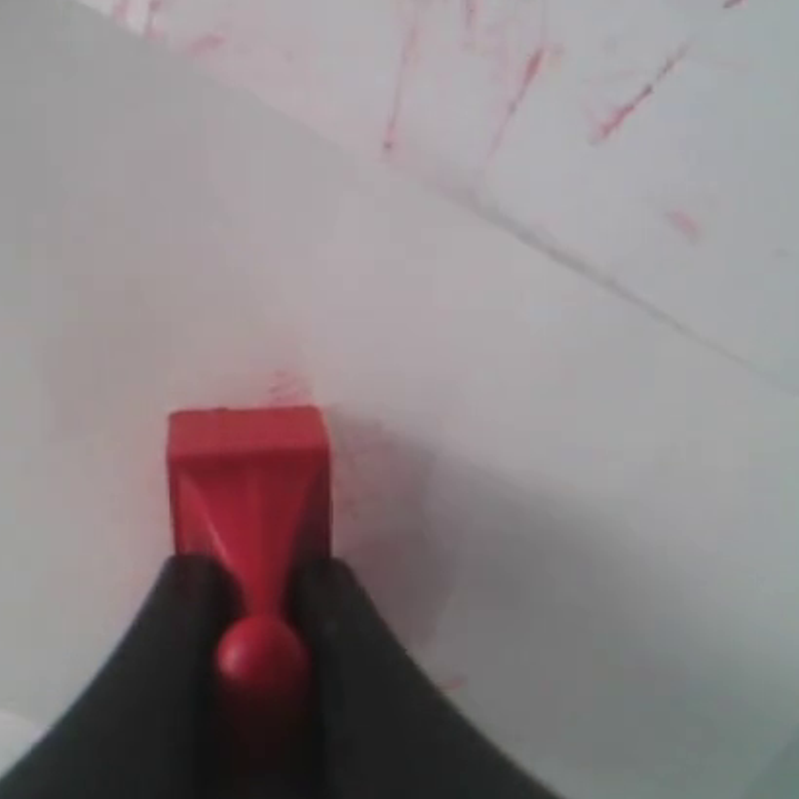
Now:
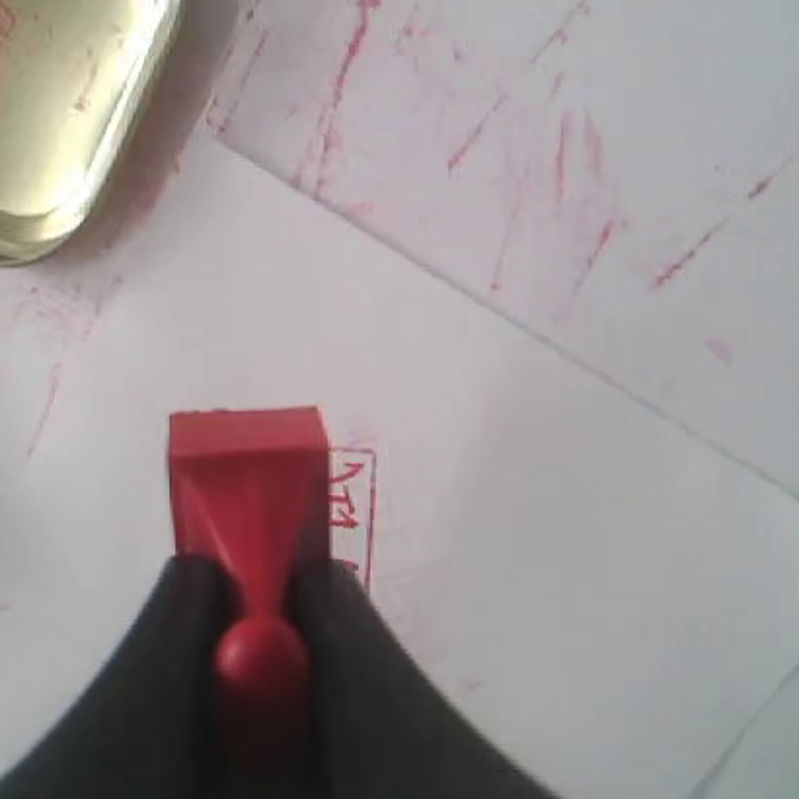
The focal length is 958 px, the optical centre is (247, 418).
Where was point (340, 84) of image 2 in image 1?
out of view
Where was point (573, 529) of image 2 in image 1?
[491, 461]
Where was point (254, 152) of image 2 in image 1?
out of view
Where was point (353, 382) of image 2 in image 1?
[212, 281]
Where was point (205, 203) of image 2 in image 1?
[5, 40]
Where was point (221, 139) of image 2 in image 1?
out of view
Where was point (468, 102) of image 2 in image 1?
out of view
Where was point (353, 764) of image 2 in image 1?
on the gripper
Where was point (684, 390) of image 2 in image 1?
[634, 279]
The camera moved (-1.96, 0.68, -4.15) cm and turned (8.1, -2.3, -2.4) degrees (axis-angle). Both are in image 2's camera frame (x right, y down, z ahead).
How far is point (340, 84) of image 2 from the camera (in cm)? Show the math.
In image 1: out of view, so can't triangulate
Depth ≈ 18.2 cm
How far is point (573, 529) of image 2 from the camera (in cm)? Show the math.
In image 1: (491, 461)
Lens distortion: small
Without the rotation = (491, 461) rotated by (-8.1, 2.3, 2.4) degrees = (532, 611)
Disparity in y = 611 − 529 = 82 px
Pixels from centre = 611 − 418 = 193 px
Depth = (focal length × move down − pixels from centre × move ahead) / disparity = (958 × 0.68 − 193 × (-4.15)) / 82 = (651.44 − (-800.95)) / 82 = 1452.39 / 82 = 17.7 cm
